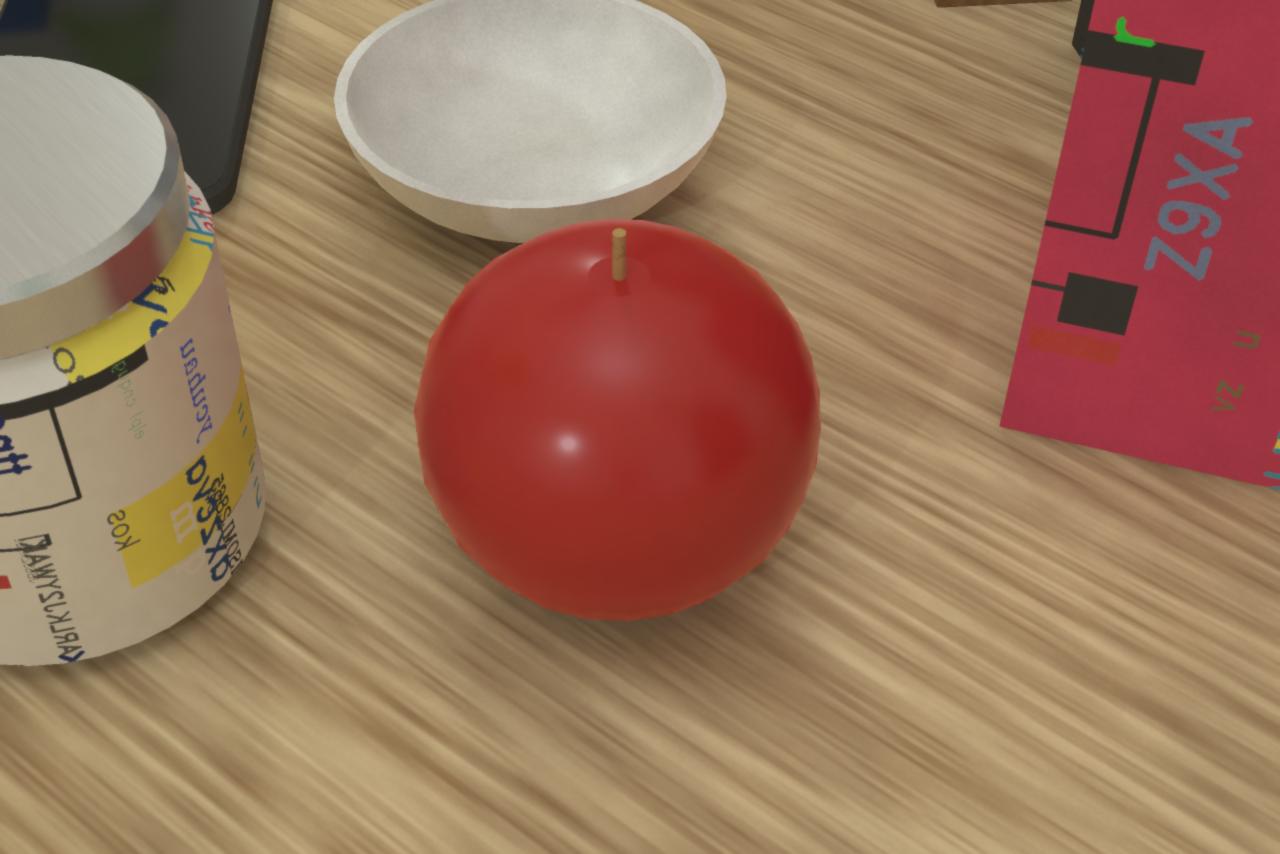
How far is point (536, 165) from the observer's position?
0.46 m

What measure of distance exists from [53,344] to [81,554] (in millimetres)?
47

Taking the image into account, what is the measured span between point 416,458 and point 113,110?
0.11 m

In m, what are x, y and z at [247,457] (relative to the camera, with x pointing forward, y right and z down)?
(0.355, -0.080, 0.006)

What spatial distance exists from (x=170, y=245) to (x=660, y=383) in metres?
0.09

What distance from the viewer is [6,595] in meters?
0.33

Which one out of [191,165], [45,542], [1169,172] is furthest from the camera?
[191,165]

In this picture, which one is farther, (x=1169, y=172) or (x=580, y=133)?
(x=580, y=133)

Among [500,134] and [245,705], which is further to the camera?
[500,134]

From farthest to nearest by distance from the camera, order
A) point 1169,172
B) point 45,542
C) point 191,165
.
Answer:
point 191,165 → point 1169,172 → point 45,542

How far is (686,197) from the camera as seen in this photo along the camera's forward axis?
0.46 meters

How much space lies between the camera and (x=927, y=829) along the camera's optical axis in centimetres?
32.5

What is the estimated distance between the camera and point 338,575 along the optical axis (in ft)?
1.20

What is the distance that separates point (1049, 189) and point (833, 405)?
105 mm

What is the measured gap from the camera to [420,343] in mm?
418

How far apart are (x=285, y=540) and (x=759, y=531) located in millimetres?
109

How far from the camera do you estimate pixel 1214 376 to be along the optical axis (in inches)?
14.61

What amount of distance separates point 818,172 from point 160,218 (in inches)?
8.40

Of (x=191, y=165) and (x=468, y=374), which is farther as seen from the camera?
(x=191, y=165)

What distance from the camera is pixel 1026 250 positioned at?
446 millimetres

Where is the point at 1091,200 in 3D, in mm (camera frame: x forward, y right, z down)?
(351, 91, -46)

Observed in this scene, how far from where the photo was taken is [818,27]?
51.9 cm

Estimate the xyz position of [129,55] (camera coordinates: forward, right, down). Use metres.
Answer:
(0.489, -0.143, -0.104)
